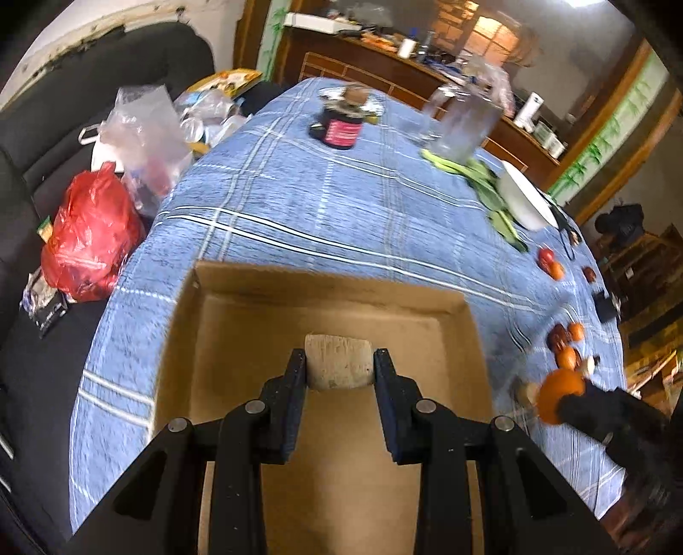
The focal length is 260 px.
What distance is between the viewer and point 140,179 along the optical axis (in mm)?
408

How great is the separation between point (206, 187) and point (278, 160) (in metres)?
0.09

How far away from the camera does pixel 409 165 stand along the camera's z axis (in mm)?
341

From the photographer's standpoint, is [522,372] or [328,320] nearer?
[328,320]

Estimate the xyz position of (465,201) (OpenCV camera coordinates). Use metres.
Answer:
(0.182, -0.126, 0.339)

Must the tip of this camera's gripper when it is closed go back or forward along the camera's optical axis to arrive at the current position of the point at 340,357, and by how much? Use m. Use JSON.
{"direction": "back", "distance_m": 0.023}

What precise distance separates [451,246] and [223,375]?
0.26 meters

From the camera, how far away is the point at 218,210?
0.646 ft

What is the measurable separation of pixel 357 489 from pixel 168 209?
263 mm

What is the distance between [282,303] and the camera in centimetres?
18.0

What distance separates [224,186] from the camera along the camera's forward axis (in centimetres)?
21.2

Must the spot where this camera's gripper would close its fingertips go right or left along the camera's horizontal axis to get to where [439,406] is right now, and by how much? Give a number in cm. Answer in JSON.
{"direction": "right", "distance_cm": 3.3}

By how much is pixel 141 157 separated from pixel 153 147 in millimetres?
34

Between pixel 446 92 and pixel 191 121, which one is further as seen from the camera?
pixel 191 121

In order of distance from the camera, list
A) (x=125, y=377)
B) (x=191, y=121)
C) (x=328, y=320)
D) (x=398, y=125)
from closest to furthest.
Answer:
1. (x=125, y=377)
2. (x=328, y=320)
3. (x=398, y=125)
4. (x=191, y=121)

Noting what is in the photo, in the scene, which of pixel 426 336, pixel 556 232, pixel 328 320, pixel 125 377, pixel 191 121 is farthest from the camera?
pixel 191 121

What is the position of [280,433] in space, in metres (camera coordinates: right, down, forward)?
(-0.018, 0.045, 0.070)

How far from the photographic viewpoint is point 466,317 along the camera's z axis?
0.632 feet

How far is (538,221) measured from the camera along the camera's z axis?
33.8cm

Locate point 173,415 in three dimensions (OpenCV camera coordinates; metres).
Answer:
(-0.091, 0.069, 0.109)

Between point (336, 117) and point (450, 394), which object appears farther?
point (336, 117)

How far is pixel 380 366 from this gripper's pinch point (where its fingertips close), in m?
0.03

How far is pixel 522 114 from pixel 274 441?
42.83 inches

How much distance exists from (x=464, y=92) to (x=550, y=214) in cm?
28.1

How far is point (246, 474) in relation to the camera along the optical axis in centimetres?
5.0

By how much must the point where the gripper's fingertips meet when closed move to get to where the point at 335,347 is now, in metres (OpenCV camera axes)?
(-0.002, -0.009, -0.021)

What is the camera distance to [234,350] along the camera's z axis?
15.7 centimetres
